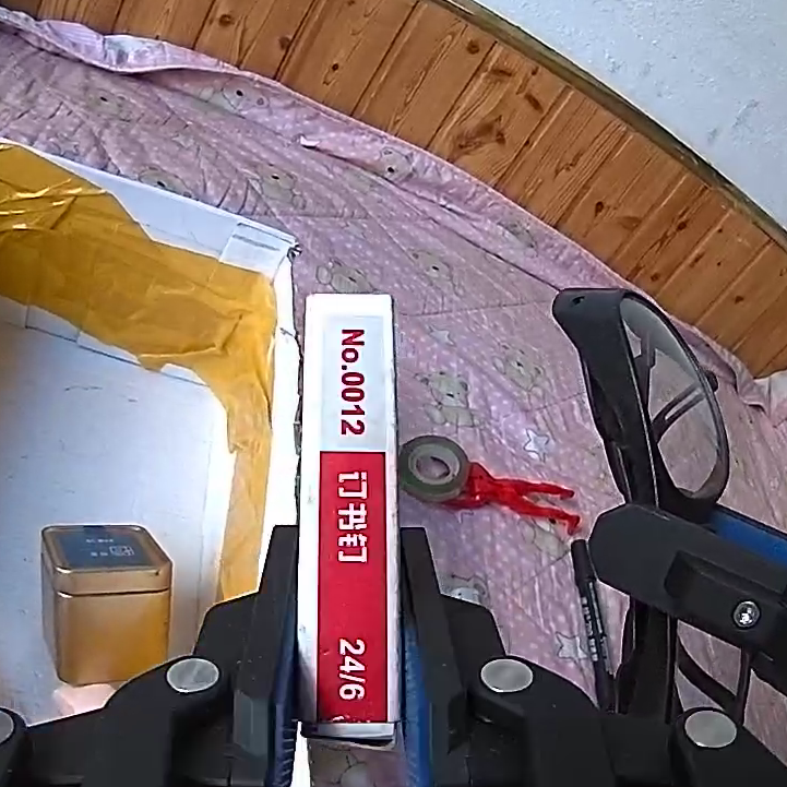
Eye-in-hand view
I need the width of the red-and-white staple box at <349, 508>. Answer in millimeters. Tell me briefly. Edge to edge, the red-and-white staple box at <349, 508> spans 14 mm.
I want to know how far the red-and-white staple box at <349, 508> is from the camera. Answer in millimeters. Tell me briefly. Looking through the camera, the red-and-white staple box at <349, 508> is about 97 mm away.
